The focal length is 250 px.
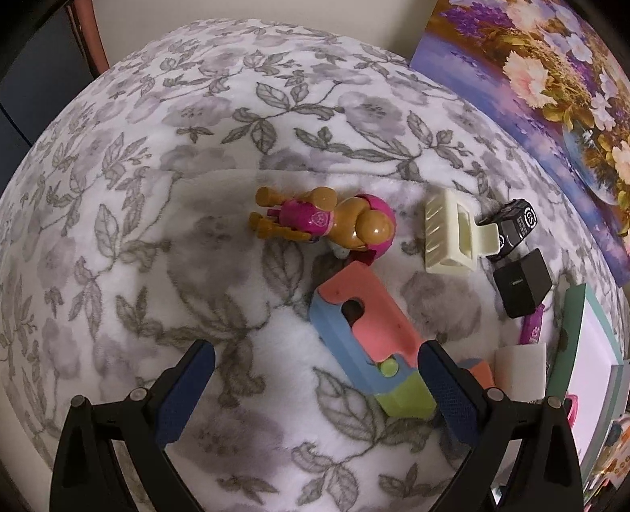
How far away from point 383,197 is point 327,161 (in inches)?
2.00

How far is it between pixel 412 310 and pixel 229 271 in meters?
0.12

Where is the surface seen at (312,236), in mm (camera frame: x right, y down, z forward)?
(-1, -10, 130)

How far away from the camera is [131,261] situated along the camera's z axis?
13.7cm

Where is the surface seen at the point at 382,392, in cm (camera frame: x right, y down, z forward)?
(3.6, 7.2, 11.3)

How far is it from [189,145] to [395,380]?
0.736 ft

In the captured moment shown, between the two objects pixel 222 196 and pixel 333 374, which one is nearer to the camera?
pixel 333 374

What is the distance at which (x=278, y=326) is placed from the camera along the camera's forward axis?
0.14 m

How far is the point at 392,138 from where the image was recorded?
7.68 inches

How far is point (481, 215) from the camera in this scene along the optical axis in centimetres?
16.8

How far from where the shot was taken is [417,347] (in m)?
0.12

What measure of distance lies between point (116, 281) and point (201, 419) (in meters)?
0.11

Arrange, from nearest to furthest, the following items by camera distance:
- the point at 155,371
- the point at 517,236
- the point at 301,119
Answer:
the point at 155,371, the point at 517,236, the point at 301,119

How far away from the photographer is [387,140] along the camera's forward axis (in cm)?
19.3

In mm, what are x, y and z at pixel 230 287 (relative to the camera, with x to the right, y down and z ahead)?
(-50, 18, 139)

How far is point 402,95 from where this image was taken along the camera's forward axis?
0.23 m

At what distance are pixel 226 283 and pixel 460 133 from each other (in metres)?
0.27

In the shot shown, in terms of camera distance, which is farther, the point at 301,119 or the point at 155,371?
the point at 301,119

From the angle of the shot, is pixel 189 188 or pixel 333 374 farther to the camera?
pixel 189 188

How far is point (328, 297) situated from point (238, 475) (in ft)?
0.41

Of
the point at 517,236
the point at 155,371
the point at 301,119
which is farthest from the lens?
the point at 301,119

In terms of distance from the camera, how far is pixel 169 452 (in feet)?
0.32

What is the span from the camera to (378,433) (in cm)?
11.8
